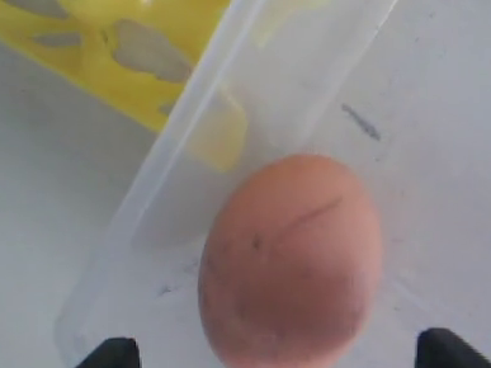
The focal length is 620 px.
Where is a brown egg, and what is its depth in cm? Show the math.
Pixel: (291, 268)
Edge pixels: (206, 243), (371, 298)
Apparent size = √((371 - 206)² + (298 - 243)²) = 174 px
Actual size ≈ 4.1 cm
Depth = focal length · actual size / apparent size = 620 · 4.1 / 174 = 14.6 cm
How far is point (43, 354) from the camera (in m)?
0.238
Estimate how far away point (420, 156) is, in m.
0.168
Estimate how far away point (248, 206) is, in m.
0.148
